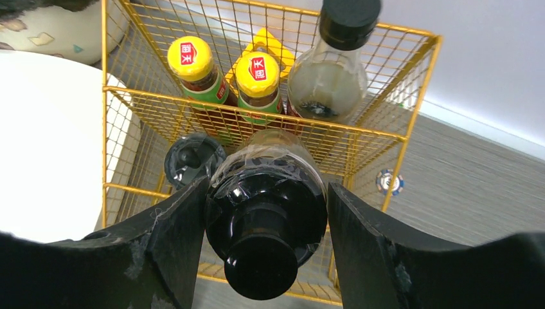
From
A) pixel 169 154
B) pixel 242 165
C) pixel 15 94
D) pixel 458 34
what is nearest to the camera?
pixel 242 165

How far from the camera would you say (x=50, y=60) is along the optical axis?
0.371 m

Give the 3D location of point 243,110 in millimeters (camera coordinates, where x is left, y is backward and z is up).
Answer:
(24, -224, 36)

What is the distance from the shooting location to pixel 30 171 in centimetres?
41.0

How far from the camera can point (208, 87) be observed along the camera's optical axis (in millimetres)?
230

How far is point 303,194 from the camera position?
0.436 ft

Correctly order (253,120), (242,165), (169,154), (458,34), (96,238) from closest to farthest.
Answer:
(96,238) → (242,165) → (253,120) → (169,154) → (458,34)

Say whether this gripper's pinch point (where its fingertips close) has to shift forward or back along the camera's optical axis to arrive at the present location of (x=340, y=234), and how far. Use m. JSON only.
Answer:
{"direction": "back", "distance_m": 0.031}

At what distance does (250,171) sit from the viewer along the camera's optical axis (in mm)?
136

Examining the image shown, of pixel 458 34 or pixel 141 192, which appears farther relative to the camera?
pixel 458 34

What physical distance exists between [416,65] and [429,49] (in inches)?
0.87

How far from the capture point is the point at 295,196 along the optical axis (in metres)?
0.132

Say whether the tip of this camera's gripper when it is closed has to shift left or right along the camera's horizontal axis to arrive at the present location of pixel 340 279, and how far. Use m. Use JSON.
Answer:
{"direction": "right", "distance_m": 0.032}

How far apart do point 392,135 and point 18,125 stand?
533 mm

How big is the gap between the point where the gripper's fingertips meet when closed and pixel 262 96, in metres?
0.086

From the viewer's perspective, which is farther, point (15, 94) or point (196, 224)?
point (15, 94)

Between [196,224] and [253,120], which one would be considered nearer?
[196,224]

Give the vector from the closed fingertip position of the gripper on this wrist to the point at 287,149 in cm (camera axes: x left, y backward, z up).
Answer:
(-1.1, -0.4, 2.0)

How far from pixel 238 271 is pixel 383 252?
5.6cm

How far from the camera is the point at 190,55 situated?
8.00 inches

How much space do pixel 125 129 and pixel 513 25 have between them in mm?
452

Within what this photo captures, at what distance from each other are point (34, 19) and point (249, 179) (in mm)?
382

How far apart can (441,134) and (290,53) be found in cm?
26.7

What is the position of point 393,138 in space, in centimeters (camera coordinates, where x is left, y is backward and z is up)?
(-9.6, -22.4, 1.4)

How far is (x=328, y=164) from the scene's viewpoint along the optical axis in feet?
1.338

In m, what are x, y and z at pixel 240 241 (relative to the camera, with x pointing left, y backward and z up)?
(0.012, -0.104, -0.032)

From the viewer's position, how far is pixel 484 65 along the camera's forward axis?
34.6 centimetres
